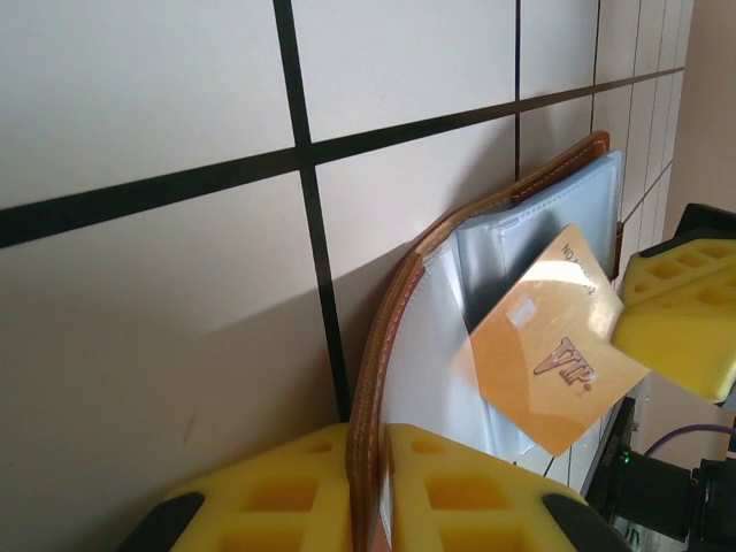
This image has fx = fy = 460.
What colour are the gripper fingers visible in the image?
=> Yellow with black parts.
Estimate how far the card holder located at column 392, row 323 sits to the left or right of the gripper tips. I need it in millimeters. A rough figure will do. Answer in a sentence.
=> The lateral offset of the card holder located at column 392, row 323 from the gripper fingertips is 4 mm to the right.
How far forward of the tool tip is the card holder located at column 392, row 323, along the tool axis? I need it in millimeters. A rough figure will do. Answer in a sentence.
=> The approach-axis offset between the TCP and the card holder located at column 392, row 323 is 15 mm.
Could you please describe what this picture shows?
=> Yellow gripper fingers hold the brown edge of an open wallet with clear sleeves, while another yellow gripper holds an orange card near it, above a white surface with dark grid lines.
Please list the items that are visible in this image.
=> The image shows a brown-edged wallet with clear sleeves, an orange VIP card, yellow gripper fingers, a white surface with dark grid lines, and black equipment with a purple cable.
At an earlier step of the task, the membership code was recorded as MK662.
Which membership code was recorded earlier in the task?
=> The membership code recorded earlier was MK662.
